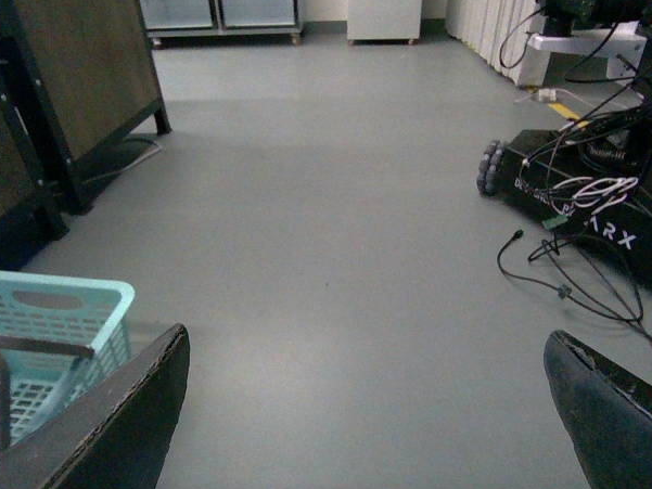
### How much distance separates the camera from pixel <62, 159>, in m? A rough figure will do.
1.13

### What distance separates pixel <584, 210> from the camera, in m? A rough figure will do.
0.93

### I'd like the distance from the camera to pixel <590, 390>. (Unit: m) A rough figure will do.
0.08

